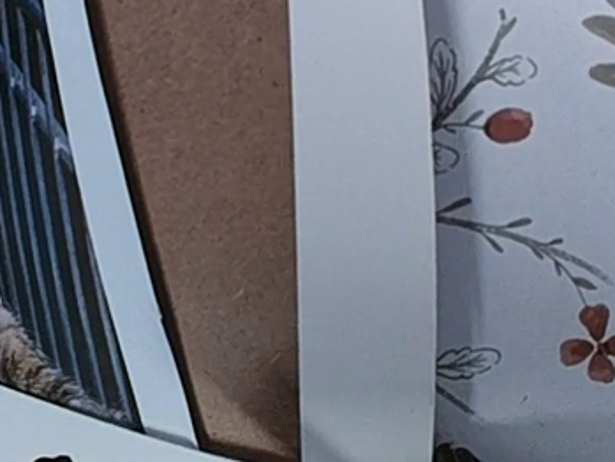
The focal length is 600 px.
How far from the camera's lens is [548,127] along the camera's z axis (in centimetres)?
9.0

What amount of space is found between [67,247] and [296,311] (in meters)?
0.061

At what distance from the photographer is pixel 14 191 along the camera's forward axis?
0.144 meters

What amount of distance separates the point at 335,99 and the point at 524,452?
0.070 m

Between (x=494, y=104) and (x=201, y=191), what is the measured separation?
0.190 feet

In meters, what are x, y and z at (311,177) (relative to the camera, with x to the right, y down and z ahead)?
(0.001, -0.010, 0.106)

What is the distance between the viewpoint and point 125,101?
0.124 m

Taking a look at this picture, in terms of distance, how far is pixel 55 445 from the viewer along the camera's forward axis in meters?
0.145

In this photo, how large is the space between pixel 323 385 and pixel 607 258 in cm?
5.4

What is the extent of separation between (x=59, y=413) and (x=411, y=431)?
0.092 metres

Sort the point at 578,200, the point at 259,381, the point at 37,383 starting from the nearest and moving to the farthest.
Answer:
the point at 578,200 < the point at 259,381 < the point at 37,383

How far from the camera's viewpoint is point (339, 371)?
10.7 centimetres

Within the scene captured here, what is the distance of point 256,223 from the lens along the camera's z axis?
112 mm

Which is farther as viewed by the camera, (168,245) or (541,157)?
(168,245)

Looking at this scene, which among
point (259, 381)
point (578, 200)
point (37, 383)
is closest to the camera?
point (578, 200)

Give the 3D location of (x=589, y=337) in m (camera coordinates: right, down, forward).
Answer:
(0.046, 0.018, 0.090)

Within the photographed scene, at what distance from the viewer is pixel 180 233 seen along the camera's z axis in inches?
4.72

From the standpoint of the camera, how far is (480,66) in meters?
0.094

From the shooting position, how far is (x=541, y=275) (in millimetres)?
93

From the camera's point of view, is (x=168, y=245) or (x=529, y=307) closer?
(x=529, y=307)

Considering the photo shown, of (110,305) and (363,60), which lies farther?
(110,305)

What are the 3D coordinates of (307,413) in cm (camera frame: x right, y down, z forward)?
(0.0, 3.5, 11.1)

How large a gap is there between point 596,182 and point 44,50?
126 mm
